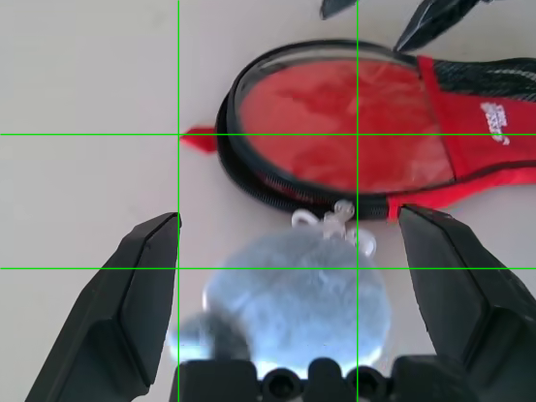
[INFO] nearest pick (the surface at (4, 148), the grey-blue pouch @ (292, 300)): The grey-blue pouch @ (292, 300).
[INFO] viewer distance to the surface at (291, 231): 17.6 centimetres.
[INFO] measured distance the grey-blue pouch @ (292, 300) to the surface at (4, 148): 24.8 centimetres.
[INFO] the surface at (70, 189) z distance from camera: 25.6 centimetres.
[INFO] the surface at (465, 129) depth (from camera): 27.8 centimetres.
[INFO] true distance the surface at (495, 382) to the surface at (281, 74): 28.4 centimetres.
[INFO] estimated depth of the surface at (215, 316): 15.3 centimetres.
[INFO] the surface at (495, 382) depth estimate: 7.5 centimetres.
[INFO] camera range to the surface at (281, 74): 32.0 centimetres.
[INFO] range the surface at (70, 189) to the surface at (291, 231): 16.6 centimetres.
